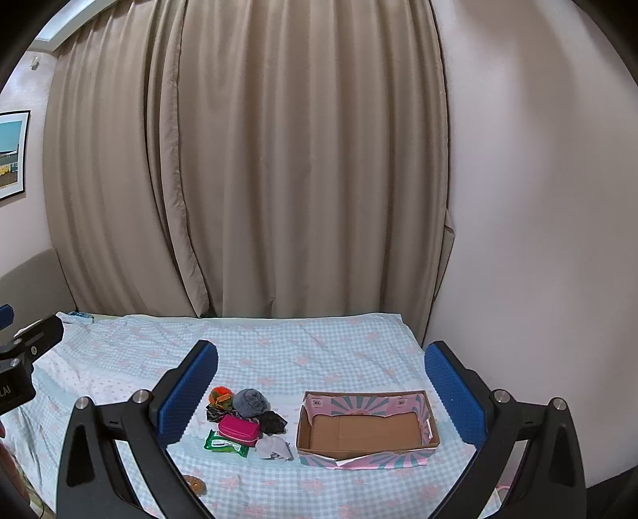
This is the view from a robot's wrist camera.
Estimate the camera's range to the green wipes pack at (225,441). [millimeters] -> 479 mm
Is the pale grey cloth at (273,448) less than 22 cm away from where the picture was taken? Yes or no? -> no
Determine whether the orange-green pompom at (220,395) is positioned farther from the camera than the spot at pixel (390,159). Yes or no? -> no
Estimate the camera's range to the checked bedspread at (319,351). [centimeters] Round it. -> 83 cm
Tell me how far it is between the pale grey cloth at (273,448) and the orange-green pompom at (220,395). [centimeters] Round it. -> 22 cm
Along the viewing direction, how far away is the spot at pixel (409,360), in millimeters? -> 773 mm
